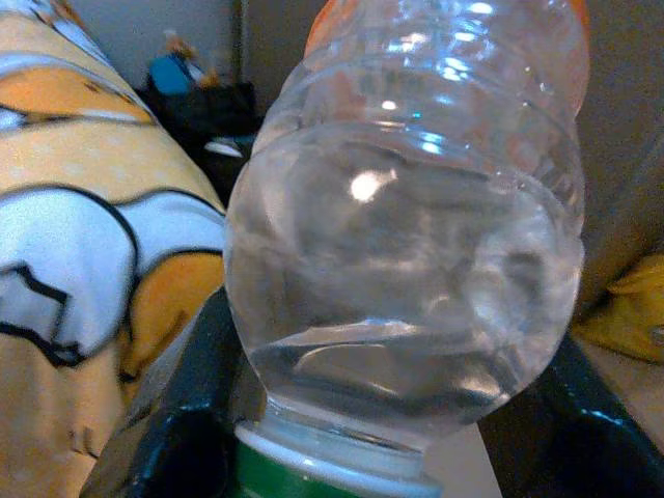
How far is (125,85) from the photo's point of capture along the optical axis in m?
0.38

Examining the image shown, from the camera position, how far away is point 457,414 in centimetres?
6.8

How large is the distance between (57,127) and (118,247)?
10.3cm

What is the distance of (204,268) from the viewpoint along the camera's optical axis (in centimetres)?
28.3

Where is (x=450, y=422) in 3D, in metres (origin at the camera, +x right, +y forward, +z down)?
(0.019, 0.068, 0.028)

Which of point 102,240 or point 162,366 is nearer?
point 162,366

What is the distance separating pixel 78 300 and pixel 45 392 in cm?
5.4

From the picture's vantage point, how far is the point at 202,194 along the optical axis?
302 millimetres

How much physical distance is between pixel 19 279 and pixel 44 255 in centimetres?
1.6

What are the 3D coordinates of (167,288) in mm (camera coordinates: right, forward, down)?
(-104, 265, 26)

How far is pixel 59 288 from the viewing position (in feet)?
0.74

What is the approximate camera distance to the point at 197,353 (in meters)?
0.07

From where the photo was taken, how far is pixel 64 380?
234 mm

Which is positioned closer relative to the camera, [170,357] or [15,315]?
[170,357]

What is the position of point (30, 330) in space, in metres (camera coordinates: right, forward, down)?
(-0.159, 0.221, 0.043)

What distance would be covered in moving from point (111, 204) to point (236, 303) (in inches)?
8.56

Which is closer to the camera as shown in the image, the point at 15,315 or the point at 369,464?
the point at 369,464

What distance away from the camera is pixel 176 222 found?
0.27 m

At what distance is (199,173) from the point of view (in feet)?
1.05

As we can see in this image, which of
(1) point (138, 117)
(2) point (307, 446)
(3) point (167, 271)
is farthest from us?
(1) point (138, 117)

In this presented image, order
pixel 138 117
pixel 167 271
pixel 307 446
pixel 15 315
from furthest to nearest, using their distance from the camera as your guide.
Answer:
pixel 138 117, pixel 167 271, pixel 15 315, pixel 307 446

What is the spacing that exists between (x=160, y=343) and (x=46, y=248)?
8.5cm

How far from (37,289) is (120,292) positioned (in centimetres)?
4.0
